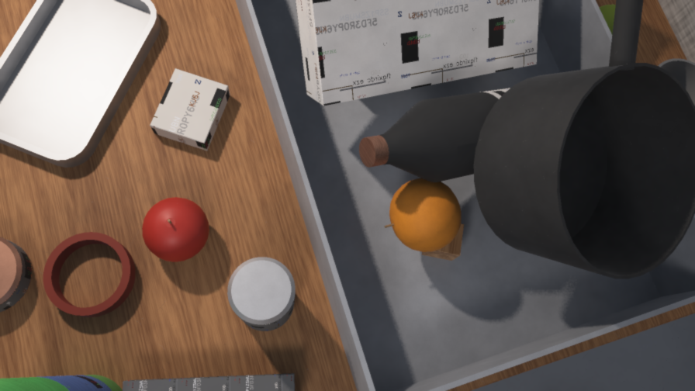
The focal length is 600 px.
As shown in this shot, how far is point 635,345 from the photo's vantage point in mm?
1668

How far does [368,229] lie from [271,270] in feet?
0.586

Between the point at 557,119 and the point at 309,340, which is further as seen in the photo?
the point at 309,340

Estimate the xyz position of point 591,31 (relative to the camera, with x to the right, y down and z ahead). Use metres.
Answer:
(0.298, -0.200, 0.732)

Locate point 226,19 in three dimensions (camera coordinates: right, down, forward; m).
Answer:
(-0.161, -0.233, 0.797)

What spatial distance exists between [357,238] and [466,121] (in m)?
0.207

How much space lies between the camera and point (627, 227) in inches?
25.41

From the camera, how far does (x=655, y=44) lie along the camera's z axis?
2.791ft

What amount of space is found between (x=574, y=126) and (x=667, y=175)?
0.107 metres

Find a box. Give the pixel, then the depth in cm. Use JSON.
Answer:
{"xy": [190, 109], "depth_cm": 72.8}

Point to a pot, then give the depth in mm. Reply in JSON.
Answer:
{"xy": [602, 163], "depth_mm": 691}

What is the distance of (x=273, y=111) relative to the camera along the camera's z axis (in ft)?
2.370

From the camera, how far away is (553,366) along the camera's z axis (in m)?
1.630

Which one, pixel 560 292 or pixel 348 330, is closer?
pixel 348 330

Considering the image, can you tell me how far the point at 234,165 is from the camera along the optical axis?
0.743 m

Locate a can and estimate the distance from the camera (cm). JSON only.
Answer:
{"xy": [262, 293], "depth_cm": 58.3}

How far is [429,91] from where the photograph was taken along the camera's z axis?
79.3 centimetres

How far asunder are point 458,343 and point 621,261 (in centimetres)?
20.8

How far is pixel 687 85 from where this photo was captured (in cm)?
75.4
